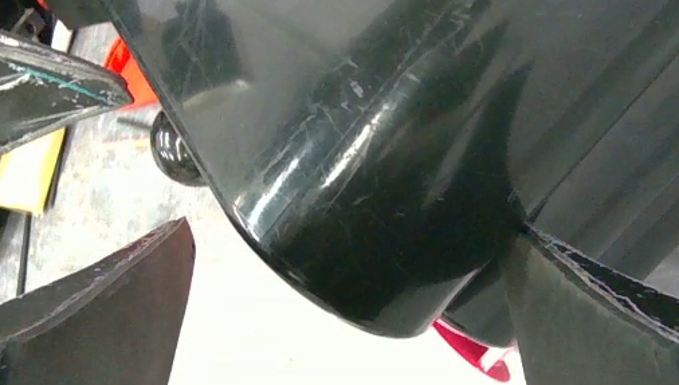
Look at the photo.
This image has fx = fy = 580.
### Distance from camera to the point at (652, 4) minus distance to the point at (663, 297): what is it? Use a full sentence.
The distance from the camera to the point at (652, 4) exceeds that to the point at (663, 297) by 2.1cm.

### what is distance of the point at (405, 256) to the camera
Use a full sentence.
The camera's distance to the point at (405, 256) comes out to 12.3cm.

### Give me the direct distance from the point at (373, 146) to the point at (405, 256). Use a full sentence.
In the real scene, the point at (373, 146) and the point at (405, 256) are separated by 2.5cm, point to point.

### What is the depth value of the point at (373, 146)? Use a full sentence.
The z-distance from the camera to the point at (373, 146) is 11.5cm.

### Camera-wise, the point at (2, 158) or the point at (558, 345), which is closer? Use a full sentence.
Looking at the point at (2, 158) and the point at (558, 345), the camera sits closer to the point at (558, 345).

### How far does the camera sit from the point at (583, 350)? Use a full sentence.
The camera is separated from the point at (583, 350) by 9.7cm.

### The point at (583, 350) is how far from the point at (2, 158)? Use a full sentence.
The straight-line distance between the point at (2, 158) and the point at (583, 350) is 60.8cm.

